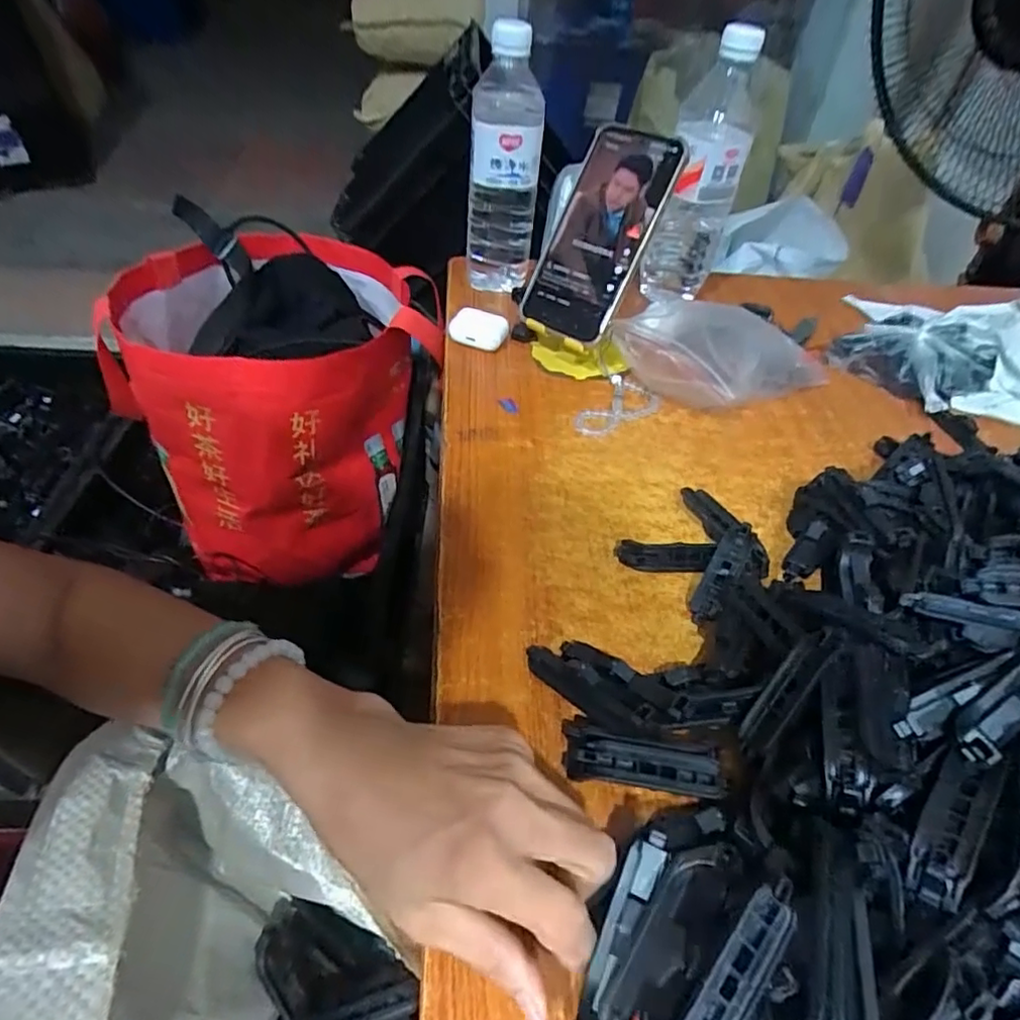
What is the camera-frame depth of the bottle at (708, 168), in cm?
55.4
